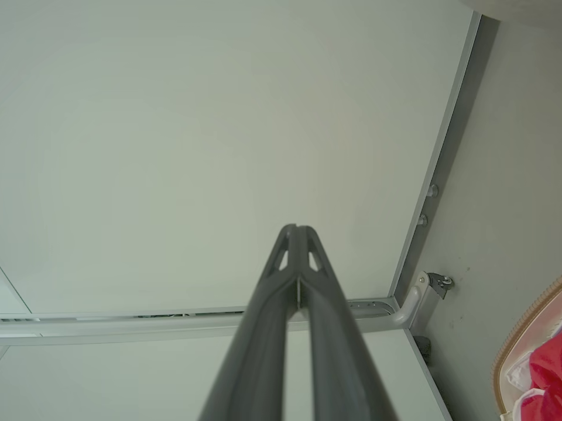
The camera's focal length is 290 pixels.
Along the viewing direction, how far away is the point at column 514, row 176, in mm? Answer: 546
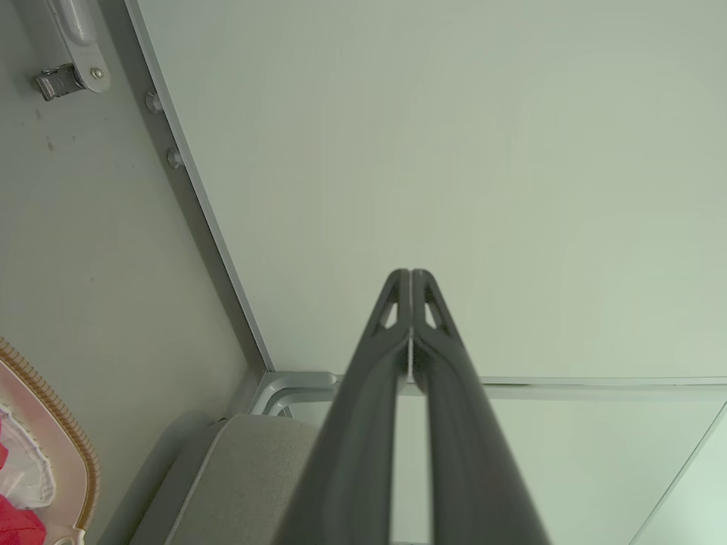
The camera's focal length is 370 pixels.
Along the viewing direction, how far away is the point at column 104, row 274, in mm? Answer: 596
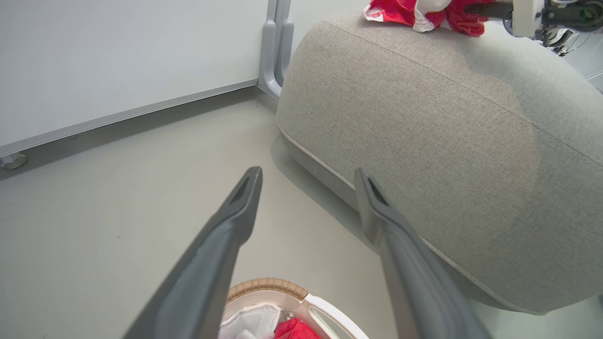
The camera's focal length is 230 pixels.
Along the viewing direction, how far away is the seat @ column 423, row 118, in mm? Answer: 288
